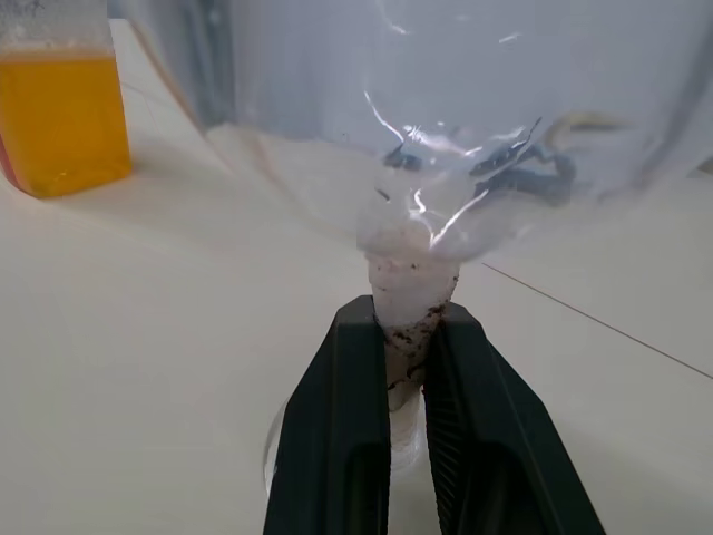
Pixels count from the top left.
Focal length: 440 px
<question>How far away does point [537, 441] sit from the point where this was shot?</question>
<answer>The z-distance from the camera to point [537, 441] is 60 mm.</answer>
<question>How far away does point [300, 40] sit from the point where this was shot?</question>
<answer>The z-distance from the camera to point [300, 40] is 105 mm.</answer>
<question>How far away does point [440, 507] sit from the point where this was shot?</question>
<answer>The z-distance from the camera to point [440, 507] is 70 mm.</answer>
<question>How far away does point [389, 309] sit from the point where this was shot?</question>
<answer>The z-distance from the camera to point [389, 309] is 73 mm.</answer>
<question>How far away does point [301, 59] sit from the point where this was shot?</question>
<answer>The z-distance from the camera to point [301, 59] is 108 mm.</answer>
